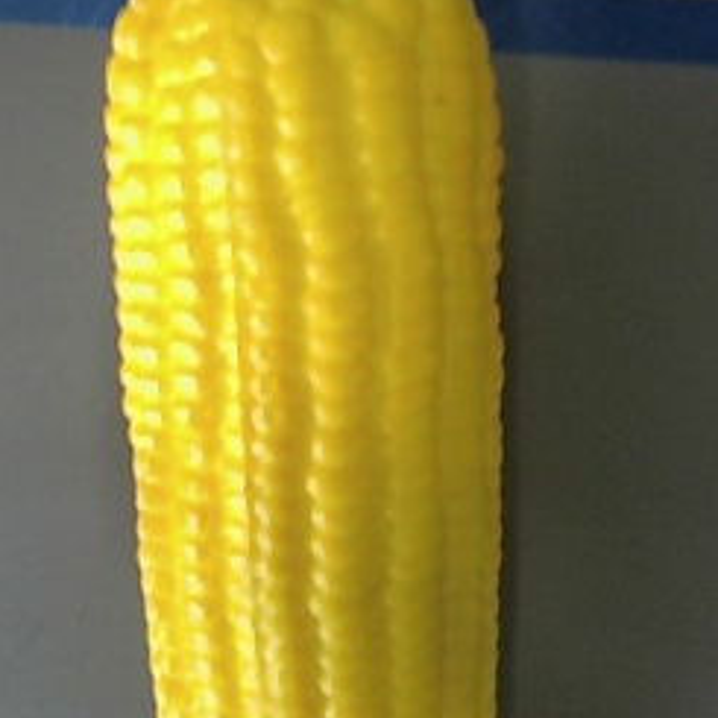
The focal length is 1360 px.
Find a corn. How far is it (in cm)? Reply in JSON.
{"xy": [303, 124], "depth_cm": 16.0}
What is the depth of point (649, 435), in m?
0.208
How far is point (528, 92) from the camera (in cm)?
19.9
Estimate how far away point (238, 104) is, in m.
0.160
